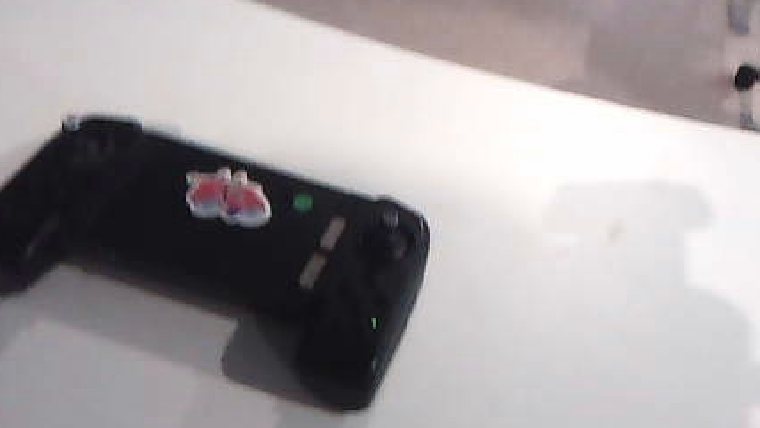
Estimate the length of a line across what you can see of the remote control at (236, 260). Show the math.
Actual span: about 21.0 cm
Opposite edges: (6, 184), (407, 318)
Span in pixels = sqrt((407 - 6)^2 + (318 - 184)^2) = 423 px
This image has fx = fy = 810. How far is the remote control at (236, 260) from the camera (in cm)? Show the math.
Depth = focal length * actual span / span in pixels = 810 * 21.0 / 423 = 40.2 cm
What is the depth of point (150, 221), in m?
0.41
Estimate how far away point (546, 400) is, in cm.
40.1
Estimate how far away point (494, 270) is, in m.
0.45
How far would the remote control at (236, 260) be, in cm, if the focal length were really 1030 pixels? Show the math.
Depth = focal length * actual span / span in pixels = 1030 * 21.0 / 423 = 51.1 cm
